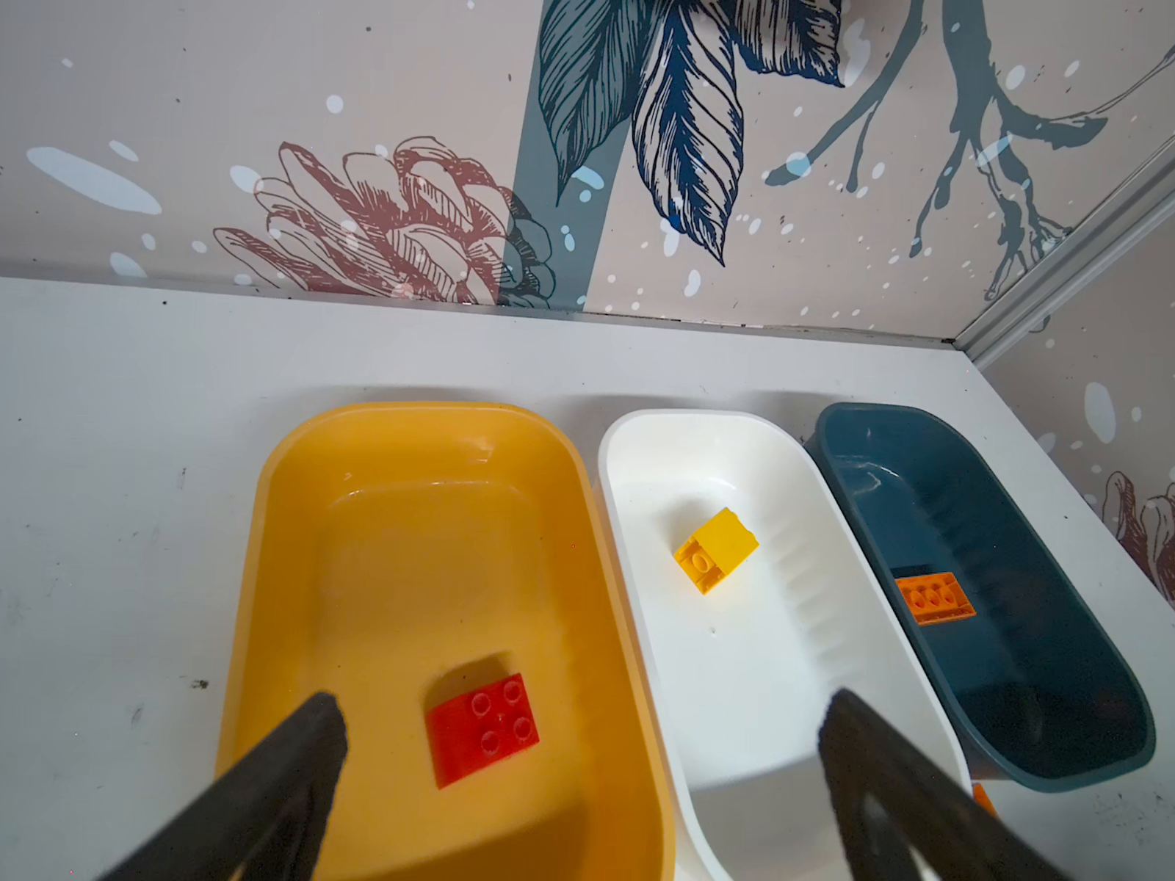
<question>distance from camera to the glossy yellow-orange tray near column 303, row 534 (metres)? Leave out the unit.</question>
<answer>0.268</answer>
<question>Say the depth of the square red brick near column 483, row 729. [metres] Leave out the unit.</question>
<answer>0.235</answer>
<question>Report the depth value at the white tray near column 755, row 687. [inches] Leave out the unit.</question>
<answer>12.0</answer>
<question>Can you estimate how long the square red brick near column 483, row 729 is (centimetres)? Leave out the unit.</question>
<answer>4.9</answer>
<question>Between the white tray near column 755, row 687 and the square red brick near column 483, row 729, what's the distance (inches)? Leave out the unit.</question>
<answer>6.7</answer>
